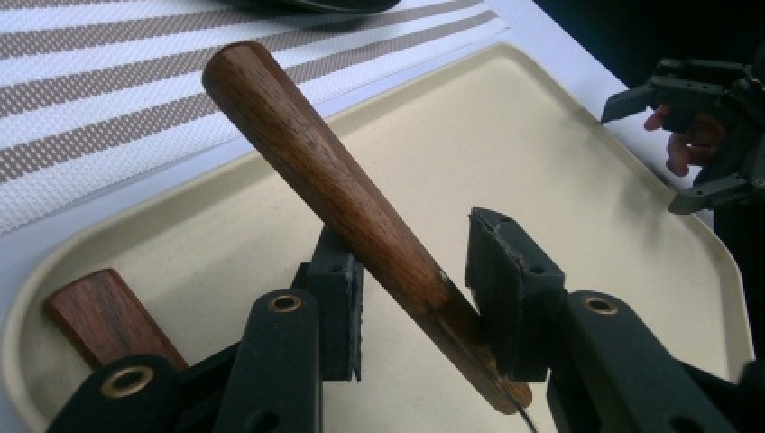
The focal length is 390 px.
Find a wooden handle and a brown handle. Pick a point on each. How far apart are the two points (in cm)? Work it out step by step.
Wooden handle: at (100, 314), depth ~ 9.6 cm
Brown handle: at (251, 87), depth ~ 6.7 cm
Gap across the image ~ 6.6 cm
Depth gap = 9.6 - 6.7 = 2.9 cm
Straight-line distance = sqrt(gap across the image**2 + depth gap**2) = sqrt(6.6**2 + 2.9**2) = 7.2 cm
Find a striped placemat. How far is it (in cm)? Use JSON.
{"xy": [110, 112], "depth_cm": 14.0}
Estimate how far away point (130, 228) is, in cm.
11.3
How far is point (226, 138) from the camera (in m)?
0.158
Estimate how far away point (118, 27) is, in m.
0.161
